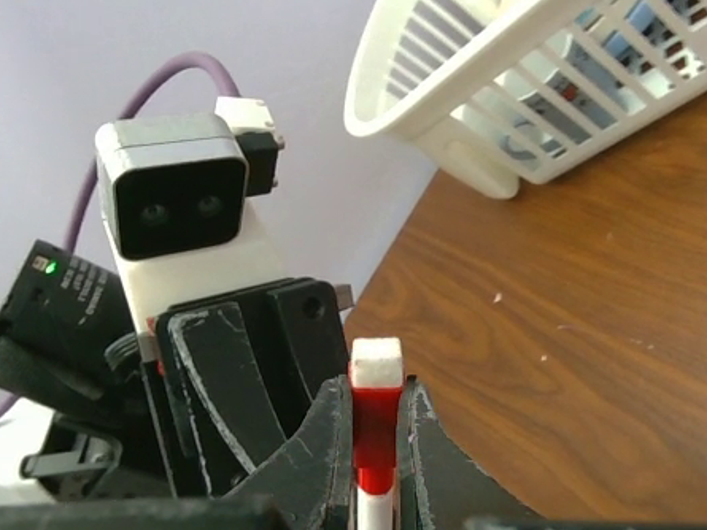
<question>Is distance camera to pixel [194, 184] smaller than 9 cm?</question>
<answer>No</answer>
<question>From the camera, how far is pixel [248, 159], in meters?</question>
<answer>~0.214 m</answer>
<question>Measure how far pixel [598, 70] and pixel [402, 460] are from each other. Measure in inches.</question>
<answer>~16.3 in</answer>
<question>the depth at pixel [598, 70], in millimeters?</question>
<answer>~438 mm</answer>
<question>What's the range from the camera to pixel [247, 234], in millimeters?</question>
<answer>~230 mm</answer>
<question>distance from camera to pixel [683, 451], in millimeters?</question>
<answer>~334 mm</answer>
